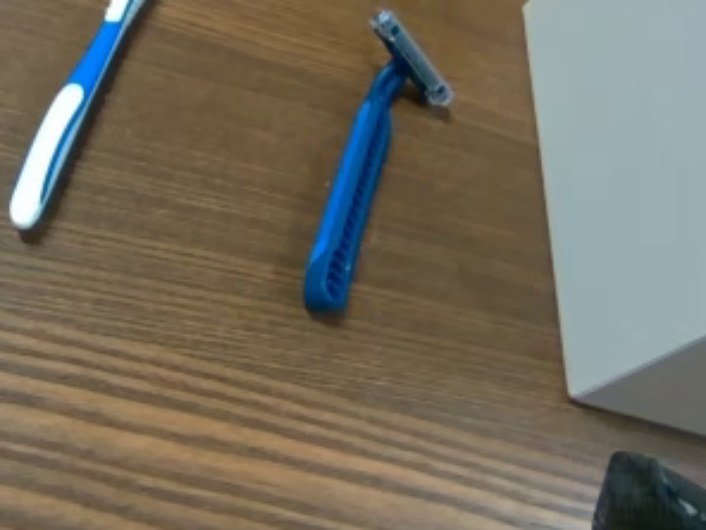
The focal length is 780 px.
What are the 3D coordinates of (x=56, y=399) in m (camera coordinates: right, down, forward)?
(-0.075, 0.034, 0.188)

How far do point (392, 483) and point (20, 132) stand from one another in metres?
0.146

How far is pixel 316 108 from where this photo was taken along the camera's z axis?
0.893 feet

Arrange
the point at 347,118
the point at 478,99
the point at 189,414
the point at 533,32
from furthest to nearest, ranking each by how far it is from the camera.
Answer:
the point at 533,32 > the point at 478,99 > the point at 347,118 > the point at 189,414

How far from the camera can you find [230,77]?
262mm

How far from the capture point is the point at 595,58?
0.291m

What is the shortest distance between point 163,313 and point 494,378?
0.345 ft

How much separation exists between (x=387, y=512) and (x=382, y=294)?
65 millimetres

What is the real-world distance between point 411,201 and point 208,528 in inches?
5.09

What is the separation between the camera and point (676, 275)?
0.754 feet

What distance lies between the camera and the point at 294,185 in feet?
0.826

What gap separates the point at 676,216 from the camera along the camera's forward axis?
235 mm

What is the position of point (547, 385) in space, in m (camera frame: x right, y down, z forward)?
(0.059, 0.037, 0.258)

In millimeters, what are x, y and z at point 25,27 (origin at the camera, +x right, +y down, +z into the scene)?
(-106, -77, 234)

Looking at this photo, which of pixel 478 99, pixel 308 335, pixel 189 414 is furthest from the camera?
pixel 478 99

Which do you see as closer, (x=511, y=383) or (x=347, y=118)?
(x=511, y=383)

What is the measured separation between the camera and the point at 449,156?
0.288m

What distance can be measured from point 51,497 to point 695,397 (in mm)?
182

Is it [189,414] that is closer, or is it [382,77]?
[189,414]

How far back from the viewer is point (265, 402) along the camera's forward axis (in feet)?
0.700

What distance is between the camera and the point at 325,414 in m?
0.219

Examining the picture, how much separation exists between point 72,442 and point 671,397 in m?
0.172
